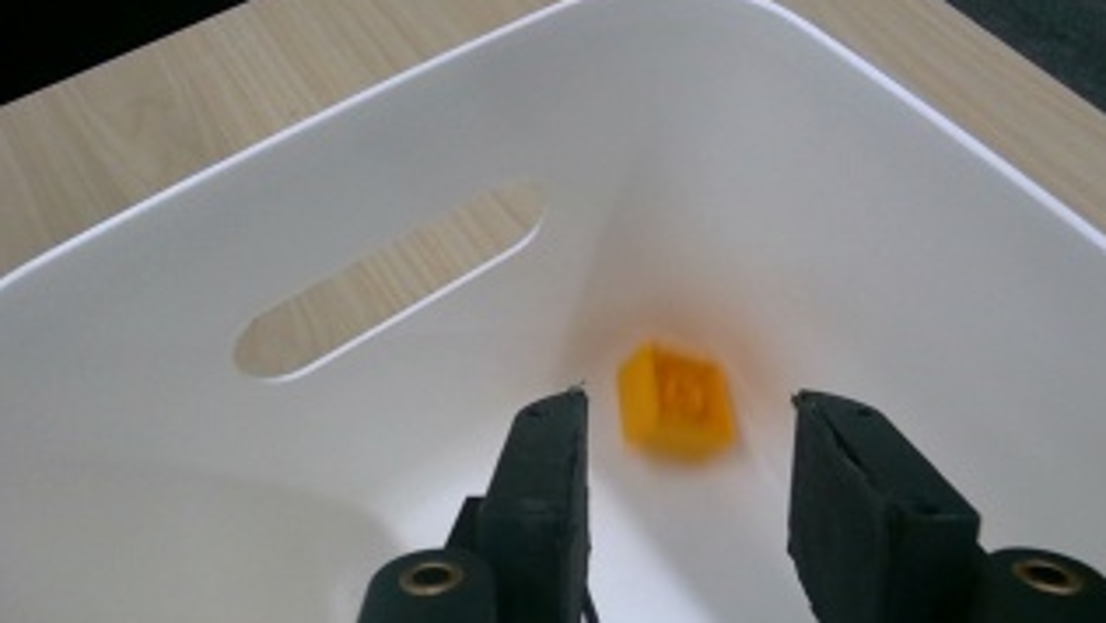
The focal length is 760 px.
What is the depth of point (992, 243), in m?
0.143
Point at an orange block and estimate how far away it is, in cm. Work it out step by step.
Position in the image: (680, 400)
Endpoints: (621, 402), (733, 402)
Apparent size = 733 − 621 = 112 px
Actual size ≈ 3.7 cm
Depth = focal length × actual size / apparent size = 760 × 3.7 / 112 = 25.1 cm
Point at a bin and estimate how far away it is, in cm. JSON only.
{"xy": [939, 194], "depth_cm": 14.5}
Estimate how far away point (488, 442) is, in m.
0.260
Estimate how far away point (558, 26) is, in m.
0.155
